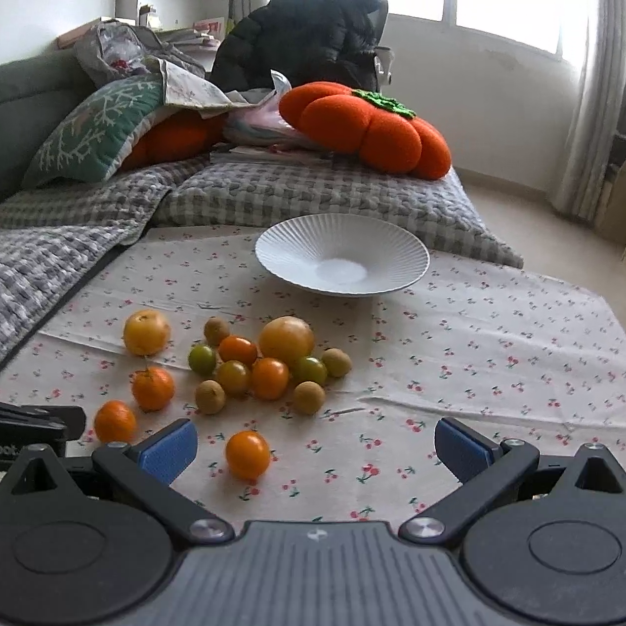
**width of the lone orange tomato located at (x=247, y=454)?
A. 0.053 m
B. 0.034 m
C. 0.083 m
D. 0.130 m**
B

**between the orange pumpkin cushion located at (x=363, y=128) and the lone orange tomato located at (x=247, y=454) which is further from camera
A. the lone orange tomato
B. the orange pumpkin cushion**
B

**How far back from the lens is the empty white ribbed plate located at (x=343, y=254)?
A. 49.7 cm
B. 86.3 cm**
A

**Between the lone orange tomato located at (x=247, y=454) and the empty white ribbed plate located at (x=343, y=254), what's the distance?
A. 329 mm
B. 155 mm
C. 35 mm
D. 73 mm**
A

